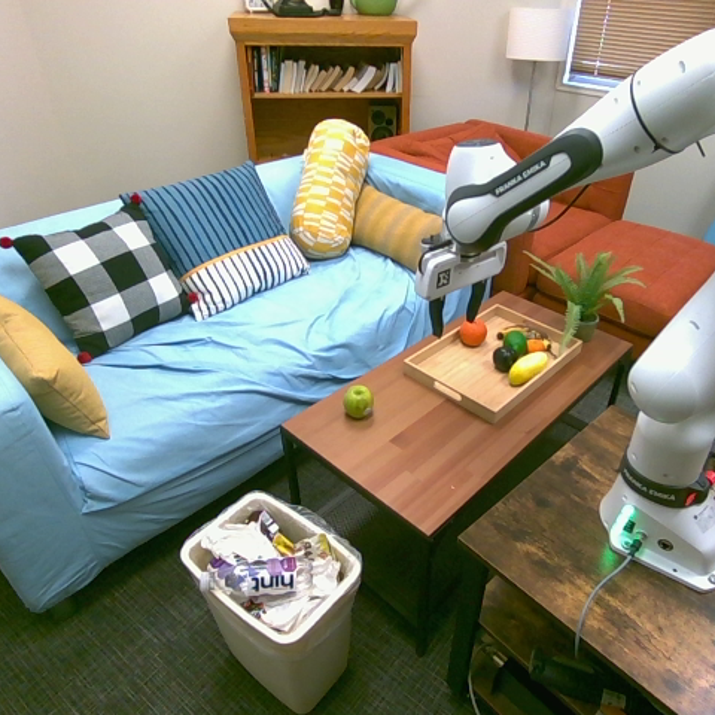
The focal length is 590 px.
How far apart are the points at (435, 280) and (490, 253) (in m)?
0.138
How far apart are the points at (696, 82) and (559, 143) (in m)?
0.160
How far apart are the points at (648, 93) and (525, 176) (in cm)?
17.0
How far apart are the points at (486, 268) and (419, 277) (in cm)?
14.9
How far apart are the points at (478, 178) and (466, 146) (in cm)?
5.1
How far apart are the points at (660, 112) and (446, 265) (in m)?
0.421
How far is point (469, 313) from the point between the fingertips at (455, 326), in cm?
4.2
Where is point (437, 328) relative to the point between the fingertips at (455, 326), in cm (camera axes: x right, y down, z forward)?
-3.7, 0.5, -3.9
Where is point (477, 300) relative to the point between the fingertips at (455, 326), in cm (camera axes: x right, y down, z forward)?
4.1, -5.0, -1.4
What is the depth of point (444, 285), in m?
1.035
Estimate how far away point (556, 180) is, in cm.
75.8
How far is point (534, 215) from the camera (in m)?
0.907
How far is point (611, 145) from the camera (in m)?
0.723
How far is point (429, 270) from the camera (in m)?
0.995
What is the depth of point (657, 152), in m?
0.719
